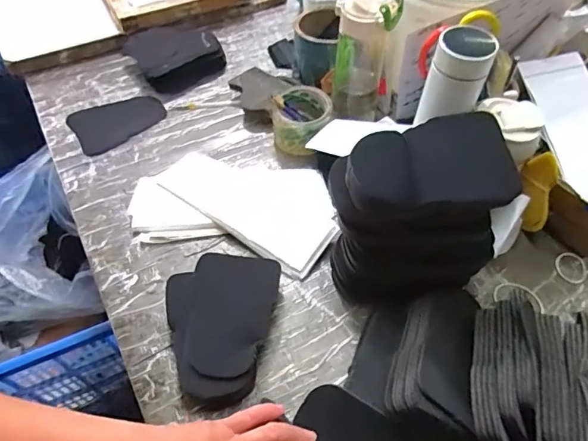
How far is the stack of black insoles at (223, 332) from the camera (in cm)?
52.4
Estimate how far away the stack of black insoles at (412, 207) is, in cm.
50.3
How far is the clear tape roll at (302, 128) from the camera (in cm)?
71.5
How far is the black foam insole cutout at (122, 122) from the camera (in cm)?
76.5
